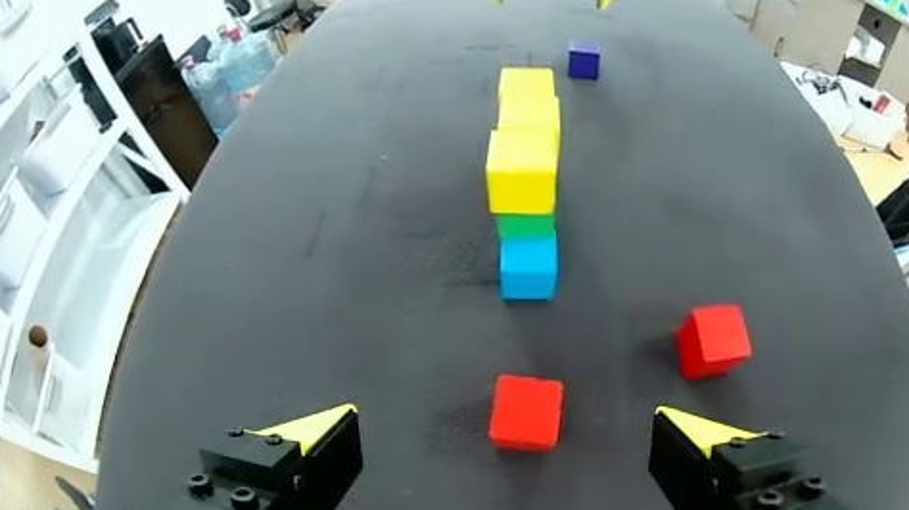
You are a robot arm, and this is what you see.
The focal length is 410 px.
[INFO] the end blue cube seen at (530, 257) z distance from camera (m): 0.219
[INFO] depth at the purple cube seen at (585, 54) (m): 0.343
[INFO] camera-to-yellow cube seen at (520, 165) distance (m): 0.175
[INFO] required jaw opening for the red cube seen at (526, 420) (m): 0.030
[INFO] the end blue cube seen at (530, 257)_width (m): 0.030
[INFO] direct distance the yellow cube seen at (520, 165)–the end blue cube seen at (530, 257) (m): 0.060
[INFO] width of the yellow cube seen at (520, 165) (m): 0.030
